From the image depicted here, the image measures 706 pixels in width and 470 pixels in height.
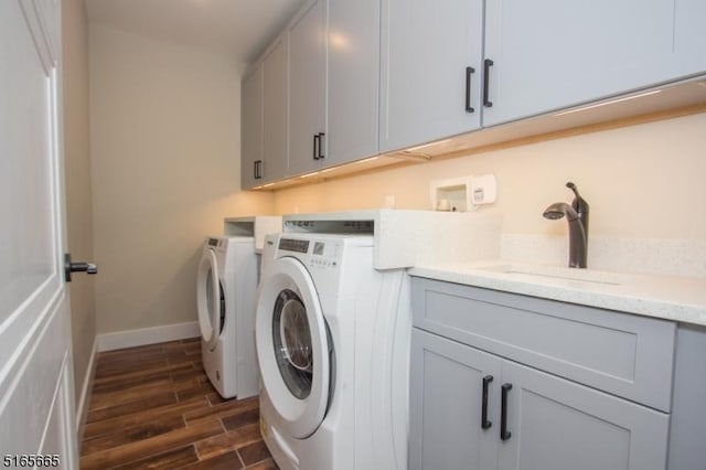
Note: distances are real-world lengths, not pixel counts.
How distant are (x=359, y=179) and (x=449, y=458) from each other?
1.70 meters

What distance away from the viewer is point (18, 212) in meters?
0.47

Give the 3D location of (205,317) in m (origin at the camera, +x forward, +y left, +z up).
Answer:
(2.34, 1.03, -0.58)

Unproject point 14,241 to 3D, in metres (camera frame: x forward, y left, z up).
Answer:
(0.45, 0.45, -0.01)

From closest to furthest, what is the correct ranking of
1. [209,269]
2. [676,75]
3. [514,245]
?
[676,75]
[514,245]
[209,269]

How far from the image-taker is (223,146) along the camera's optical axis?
3168 millimetres

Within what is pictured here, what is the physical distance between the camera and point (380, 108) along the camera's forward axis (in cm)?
155

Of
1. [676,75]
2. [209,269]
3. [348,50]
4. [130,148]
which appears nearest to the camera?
[676,75]

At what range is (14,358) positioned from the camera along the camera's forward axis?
0.40 meters

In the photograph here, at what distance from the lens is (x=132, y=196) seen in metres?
2.79

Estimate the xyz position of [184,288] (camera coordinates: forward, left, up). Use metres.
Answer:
(3.03, 1.53, -0.49)

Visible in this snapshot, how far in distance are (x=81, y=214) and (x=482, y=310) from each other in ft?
7.48

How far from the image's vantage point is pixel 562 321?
0.82m

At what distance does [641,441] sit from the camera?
699 millimetres

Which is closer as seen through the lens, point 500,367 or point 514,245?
point 500,367

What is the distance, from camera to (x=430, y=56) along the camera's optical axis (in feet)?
4.26

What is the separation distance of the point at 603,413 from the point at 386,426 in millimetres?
690

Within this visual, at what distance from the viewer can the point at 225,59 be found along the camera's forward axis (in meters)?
3.12

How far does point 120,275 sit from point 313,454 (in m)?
2.46

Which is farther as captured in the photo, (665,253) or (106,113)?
(106,113)

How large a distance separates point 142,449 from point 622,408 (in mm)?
1870

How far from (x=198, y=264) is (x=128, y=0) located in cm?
203
